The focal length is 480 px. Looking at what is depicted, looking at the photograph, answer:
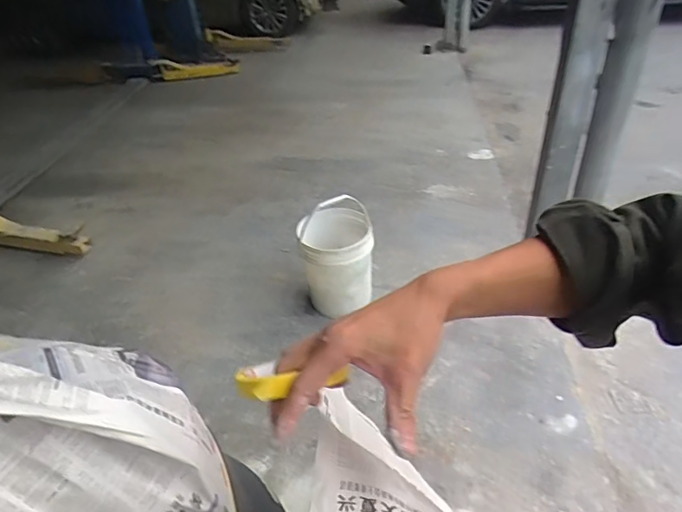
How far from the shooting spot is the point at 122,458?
51.6cm

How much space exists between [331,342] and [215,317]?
1.781 m

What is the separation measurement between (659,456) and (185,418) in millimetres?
1504

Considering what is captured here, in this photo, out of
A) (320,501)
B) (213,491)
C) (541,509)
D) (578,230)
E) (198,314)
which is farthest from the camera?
(198,314)

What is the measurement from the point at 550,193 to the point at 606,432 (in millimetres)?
809

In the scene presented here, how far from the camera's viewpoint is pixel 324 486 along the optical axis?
1.080 feet

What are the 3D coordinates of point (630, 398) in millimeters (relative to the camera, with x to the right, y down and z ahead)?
(973, 477, 1625)

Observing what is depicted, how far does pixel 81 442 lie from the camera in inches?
19.69

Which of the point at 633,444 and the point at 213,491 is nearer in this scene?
the point at 213,491

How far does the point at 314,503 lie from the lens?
0.315 metres

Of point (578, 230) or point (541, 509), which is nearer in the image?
point (578, 230)

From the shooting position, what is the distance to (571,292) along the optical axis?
39.8 cm

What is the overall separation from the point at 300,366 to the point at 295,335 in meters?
1.592

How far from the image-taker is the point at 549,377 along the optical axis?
1.678m

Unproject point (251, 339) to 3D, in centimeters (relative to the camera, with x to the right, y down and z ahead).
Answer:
(-35.6, 33.1, 192.0)

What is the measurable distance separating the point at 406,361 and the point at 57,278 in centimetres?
243.7

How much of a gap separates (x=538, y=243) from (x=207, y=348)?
1.663 metres

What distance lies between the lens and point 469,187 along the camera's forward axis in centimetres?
268.2

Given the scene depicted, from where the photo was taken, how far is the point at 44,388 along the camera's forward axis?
48.2 cm

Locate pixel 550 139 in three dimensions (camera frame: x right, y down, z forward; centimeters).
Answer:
(68.1, -38.0, 157.5)

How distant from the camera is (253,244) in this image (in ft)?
7.712

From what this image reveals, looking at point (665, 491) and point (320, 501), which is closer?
point (320, 501)

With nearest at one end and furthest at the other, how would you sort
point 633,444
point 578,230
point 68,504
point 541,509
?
point 578,230 → point 68,504 → point 541,509 → point 633,444
